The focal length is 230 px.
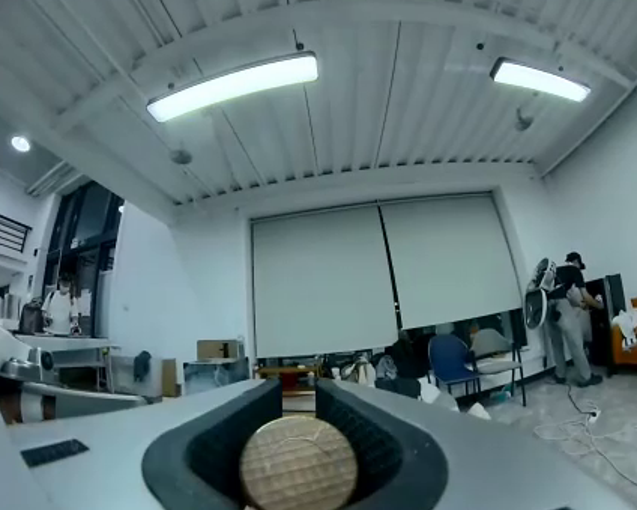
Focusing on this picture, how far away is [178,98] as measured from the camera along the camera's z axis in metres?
1.19

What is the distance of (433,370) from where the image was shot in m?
2.14

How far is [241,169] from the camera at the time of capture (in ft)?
8.48

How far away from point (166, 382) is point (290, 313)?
191.1 centimetres

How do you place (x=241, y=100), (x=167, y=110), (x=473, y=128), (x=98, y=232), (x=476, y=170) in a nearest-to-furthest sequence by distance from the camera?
1. (x=167, y=110)
2. (x=241, y=100)
3. (x=473, y=128)
4. (x=476, y=170)
5. (x=98, y=232)

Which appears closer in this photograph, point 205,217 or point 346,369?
point 346,369

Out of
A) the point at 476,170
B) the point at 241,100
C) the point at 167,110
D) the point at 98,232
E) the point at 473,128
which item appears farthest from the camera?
the point at 98,232

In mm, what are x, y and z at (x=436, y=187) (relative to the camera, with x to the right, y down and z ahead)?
(1605, -923, 2870)

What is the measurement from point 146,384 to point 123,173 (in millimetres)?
2642

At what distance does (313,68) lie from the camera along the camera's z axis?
1.20m

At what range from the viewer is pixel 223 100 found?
1305mm

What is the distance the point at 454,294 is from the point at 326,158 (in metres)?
2.30

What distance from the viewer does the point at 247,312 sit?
102.43 inches

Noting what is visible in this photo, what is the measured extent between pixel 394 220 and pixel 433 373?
1.93 m

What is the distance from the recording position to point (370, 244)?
290.9 centimetres

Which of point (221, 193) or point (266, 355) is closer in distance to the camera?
point (266, 355)

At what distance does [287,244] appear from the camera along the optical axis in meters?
3.00

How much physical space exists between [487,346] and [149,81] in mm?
4052

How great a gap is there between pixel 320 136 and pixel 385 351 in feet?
8.36

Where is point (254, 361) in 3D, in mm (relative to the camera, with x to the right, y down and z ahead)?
(-765, 1300, 2503)

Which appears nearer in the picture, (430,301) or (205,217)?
(430,301)

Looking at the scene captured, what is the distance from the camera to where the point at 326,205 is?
3036 millimetres

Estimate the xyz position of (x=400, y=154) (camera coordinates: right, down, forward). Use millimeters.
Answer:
(1030, -1257, 2654)
